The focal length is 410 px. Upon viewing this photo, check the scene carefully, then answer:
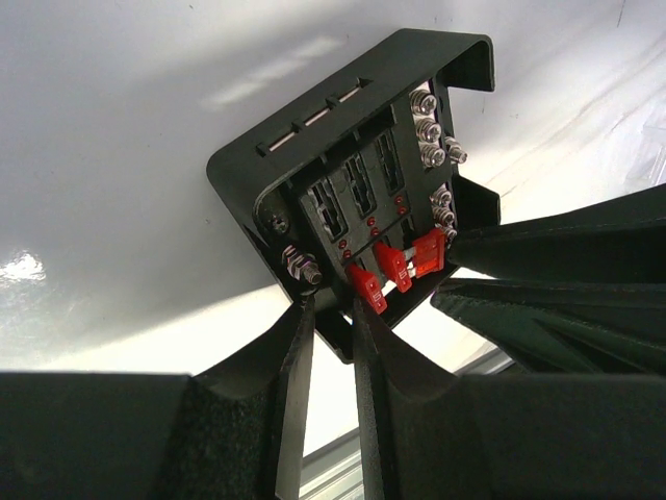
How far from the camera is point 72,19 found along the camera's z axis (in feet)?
0.29

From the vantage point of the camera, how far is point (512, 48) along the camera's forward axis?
7.02 inches

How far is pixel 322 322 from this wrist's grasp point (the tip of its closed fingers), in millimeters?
10

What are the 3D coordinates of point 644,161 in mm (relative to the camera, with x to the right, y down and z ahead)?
(259, -75, 335)

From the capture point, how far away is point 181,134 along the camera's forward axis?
11.5 cm

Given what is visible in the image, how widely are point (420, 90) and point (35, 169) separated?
10.8 cm

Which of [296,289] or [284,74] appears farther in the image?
[296,289]

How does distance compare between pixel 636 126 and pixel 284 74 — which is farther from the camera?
pixel 636 126

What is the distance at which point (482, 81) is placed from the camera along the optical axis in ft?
0.44

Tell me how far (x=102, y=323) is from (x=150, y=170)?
0.05 m

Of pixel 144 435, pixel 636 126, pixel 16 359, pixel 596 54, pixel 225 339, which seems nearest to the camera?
pixel 144 435

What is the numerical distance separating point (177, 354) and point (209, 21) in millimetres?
110

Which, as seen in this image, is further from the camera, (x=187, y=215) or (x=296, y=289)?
(x=296, y=289)

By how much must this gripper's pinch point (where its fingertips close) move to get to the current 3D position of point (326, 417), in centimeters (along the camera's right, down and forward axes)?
(0.2, 7.5, 7.9)

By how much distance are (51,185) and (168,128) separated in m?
0.03

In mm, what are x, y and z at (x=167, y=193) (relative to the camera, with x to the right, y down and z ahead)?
(-49, -17, 120)

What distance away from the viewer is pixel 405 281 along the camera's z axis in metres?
0.15

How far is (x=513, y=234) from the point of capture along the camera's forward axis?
14.1 cm

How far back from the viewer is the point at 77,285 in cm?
11.7

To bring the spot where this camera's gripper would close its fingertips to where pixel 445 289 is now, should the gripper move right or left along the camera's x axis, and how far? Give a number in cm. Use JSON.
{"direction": "right", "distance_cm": 4.6}

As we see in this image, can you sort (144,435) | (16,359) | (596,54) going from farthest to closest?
(596,54)
(16,359)
(144,435)

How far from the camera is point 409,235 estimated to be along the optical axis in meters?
0.15

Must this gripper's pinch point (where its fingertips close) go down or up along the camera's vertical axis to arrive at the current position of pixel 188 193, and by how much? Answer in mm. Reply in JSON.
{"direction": "up", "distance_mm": 36}

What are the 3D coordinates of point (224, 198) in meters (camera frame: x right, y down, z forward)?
(-0.032, -0.016, 0.120)

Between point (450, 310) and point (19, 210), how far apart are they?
0.431 feet

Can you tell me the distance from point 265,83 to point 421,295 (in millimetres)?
97

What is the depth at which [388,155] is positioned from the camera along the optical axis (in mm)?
129
